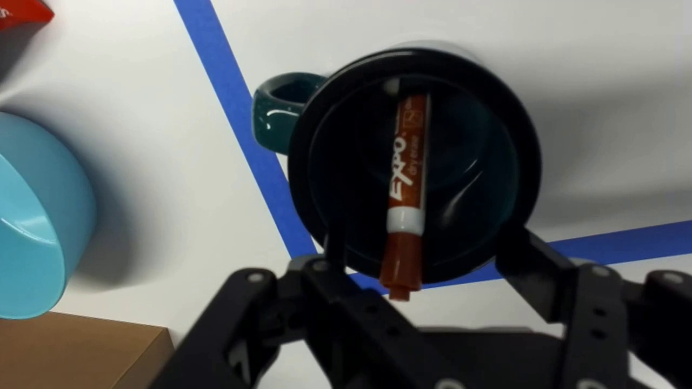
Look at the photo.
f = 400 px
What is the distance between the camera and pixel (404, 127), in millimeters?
188
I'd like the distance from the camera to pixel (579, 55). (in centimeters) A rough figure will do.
21
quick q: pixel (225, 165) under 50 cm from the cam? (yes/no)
Yes.
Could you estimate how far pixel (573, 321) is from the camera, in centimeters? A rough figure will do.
9
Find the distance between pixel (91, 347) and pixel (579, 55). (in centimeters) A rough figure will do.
44
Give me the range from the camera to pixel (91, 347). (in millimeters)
364
